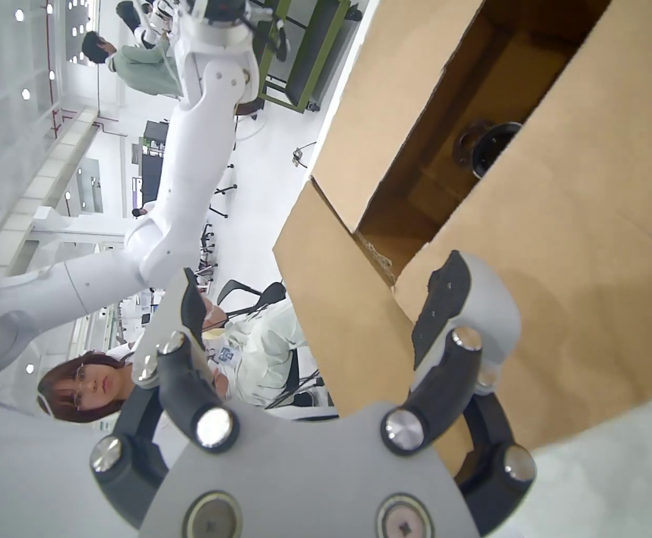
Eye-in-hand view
Q: Depth-wise, which is further back, the spot at pixel (333, 6) or the spot at pixel (483, 229)?
A: the spot at pixel (333, 6)
Q: How far is the spot at pixel (396, 150) from where the picture was taken? Answer in centimetres. Roughly is fine. Write numbers in words.
A: eighteen centimetres
Q: Out of the spot at pixel (272, 375) and the spot at pixel (286, 75), which is closer in?
A: the spot at pixel (272, 375)
Q: Give me the depth of the spot at pixel (189, 366). Answer in centimetres. Roughly is fine. Write numbers in words.
A: seven centimetres
